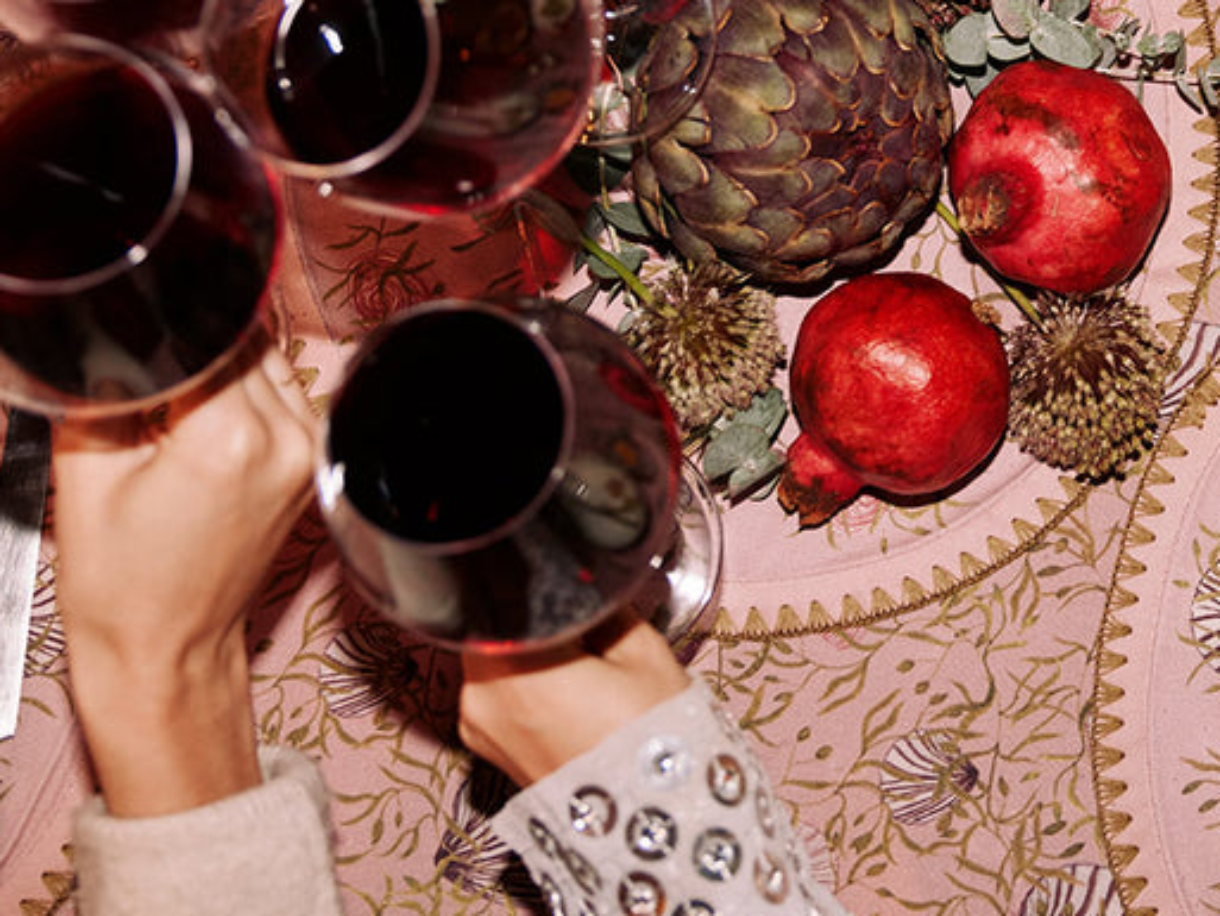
### How wide should I open the fingers to get around the wine glass located at <512, 481>? Tell me briefly.
About 10.9 centimetres, judging by the image.

### For a two-finger grasp, how wide is the pomegranate located at <890, 393>? Tell me briefly.
The pomegranate located at <890, 393>: about 7.9 centimetres.

### What depth does the camera see the artichoke at? Tell me briefly.
Maybe 83.1 centimetres.

### depth from camera for the wine glass located at <512, 481>
Tell me briefly.
Depth: 75.3 centimetres.

